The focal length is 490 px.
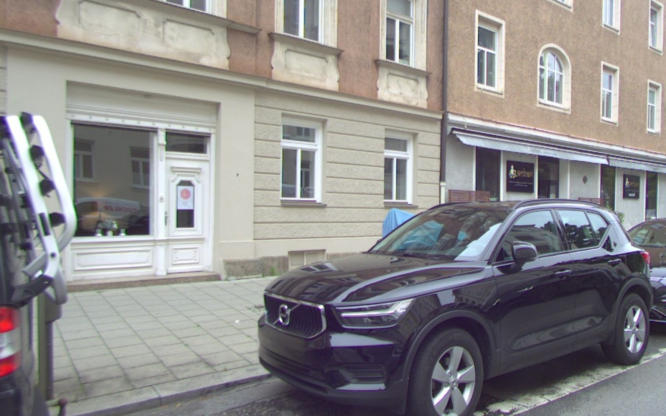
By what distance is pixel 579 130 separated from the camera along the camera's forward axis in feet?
54.3

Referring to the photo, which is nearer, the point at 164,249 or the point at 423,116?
the point at 164,249

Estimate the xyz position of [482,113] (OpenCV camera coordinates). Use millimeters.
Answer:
(4253, -2589, 13700)

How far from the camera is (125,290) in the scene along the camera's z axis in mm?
8161

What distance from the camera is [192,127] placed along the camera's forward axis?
9445 mm

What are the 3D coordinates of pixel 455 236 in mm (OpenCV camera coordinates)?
(1422, 313, 5612)

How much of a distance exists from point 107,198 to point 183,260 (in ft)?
17.5

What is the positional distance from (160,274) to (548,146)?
1183 centimetres

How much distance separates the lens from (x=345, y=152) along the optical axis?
1108cm

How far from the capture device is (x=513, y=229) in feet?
12.8

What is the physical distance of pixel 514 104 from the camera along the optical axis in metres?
14.5

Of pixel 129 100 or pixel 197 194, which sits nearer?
pixel 129 100

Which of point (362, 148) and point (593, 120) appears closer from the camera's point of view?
point (362, 148)

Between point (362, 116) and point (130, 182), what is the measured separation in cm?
681

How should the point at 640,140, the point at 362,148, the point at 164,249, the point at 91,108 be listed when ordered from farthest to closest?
the point at 640,140
the point at 362,148
the point at 164,249
the point at 91,108

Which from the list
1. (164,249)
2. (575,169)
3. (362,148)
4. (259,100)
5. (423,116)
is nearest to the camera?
(164,249)

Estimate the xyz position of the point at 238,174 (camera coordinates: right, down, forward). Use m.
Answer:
(-1.81, -0.61, 9.69)

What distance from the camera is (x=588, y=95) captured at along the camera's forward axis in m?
16.8

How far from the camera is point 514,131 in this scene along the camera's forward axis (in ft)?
47.7

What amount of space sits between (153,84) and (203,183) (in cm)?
195

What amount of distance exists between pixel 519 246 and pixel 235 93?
7.18m

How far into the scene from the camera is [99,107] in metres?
8.57

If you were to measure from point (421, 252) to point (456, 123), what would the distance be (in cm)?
975
